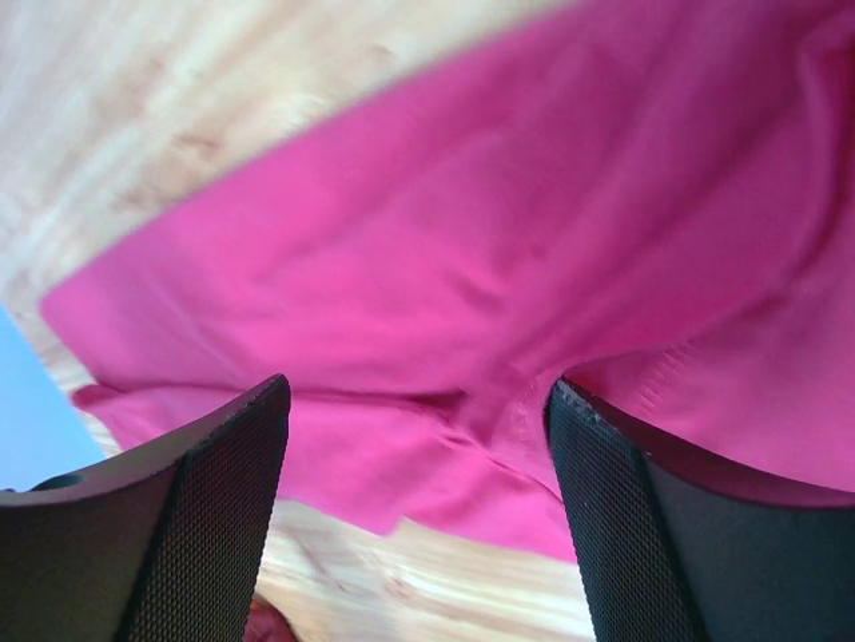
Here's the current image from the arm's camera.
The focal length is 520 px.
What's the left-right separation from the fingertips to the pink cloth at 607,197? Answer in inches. 2.1 in to the right
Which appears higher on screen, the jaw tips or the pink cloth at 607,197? the pink cloth at 607,197
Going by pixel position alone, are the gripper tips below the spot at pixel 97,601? no
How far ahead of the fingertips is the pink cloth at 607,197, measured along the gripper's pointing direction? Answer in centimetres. approximately 3.7 cm
